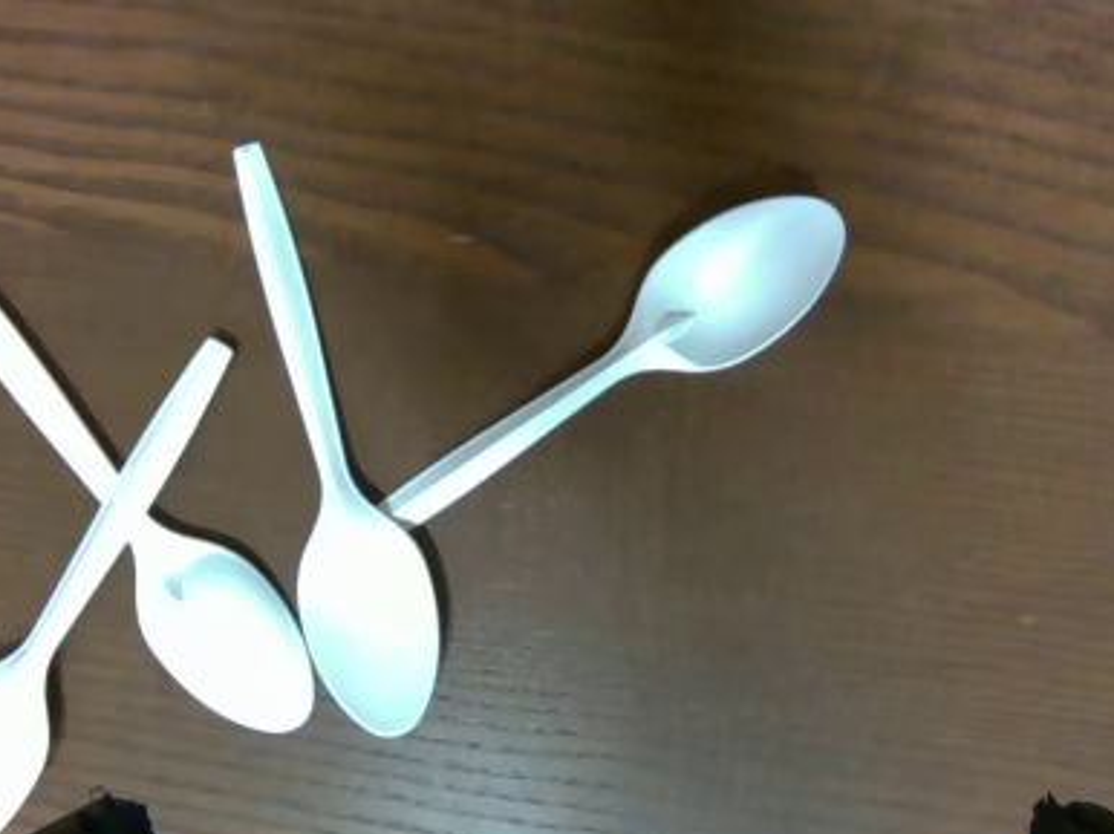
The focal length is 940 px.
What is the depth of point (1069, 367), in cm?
26.6
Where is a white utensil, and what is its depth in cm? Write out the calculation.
Location: (362, 581)
Edges: (254, 146), (401, 734)
Span in the image = √((401 - 254)² + (734 - 146)²) = 606 px
True span ≈ 16.9 cm
Depth = focal length · true span / span in the image = 940 · 16.9 / 606 = 26.2 cm
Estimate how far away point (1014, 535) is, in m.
0.267
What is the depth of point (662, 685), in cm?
26.6
